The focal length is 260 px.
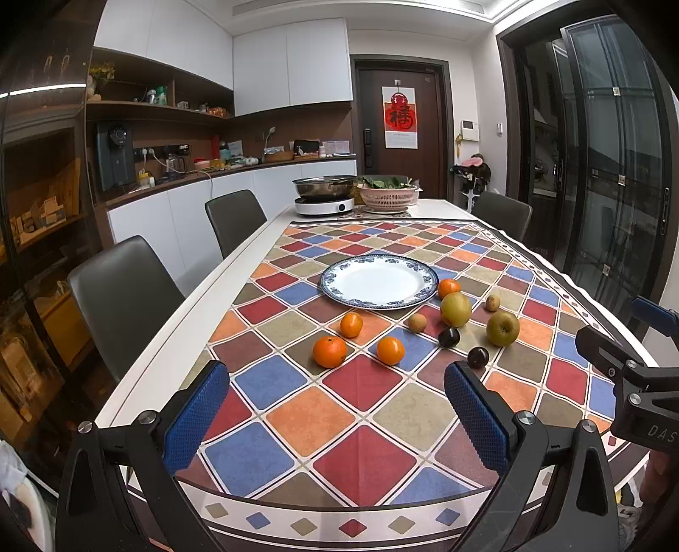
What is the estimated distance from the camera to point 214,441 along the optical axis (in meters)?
0.209

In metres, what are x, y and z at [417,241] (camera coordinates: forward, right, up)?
(0.689, 0.223, 0.131)

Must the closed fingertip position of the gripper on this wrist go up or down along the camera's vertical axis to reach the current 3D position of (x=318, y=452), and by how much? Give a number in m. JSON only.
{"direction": "down", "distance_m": 0.114}

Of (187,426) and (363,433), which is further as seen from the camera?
(363,433)

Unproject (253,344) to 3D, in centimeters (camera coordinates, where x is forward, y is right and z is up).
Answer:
(34.9, -11.7, -7.8)

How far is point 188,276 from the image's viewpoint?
1187 mm

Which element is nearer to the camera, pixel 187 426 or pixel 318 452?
pixel 187 426

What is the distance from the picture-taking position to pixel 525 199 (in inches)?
64.95

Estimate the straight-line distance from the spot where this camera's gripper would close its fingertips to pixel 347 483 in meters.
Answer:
0.136

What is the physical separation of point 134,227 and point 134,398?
33.71 inches

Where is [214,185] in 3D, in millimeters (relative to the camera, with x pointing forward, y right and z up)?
(1400, -757, 640)

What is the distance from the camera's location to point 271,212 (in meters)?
2.163

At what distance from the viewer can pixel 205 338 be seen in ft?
1.186

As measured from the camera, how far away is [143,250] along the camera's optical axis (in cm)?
71.6

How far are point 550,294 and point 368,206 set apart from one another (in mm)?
760

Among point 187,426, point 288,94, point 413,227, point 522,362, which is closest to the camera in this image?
point 187,426

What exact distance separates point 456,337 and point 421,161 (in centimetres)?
254.2

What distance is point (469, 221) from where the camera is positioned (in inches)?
35.40

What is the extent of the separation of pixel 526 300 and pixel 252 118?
2458 millimetres

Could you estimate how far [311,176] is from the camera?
203.4 centimetres

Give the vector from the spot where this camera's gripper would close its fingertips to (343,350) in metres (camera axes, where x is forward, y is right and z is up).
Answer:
(0.169, 0.008, -0.037)

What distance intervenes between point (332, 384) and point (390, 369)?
2.78 inches

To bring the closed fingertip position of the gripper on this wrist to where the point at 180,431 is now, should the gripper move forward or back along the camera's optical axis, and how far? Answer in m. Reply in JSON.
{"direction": "back", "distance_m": 0.068}

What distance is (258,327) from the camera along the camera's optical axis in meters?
0.383

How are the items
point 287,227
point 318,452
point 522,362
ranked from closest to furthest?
point 318,452
point 522,362
point 287,227

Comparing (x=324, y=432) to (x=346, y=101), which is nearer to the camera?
(x=324, y=432)

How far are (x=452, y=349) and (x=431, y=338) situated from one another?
1.36 inches
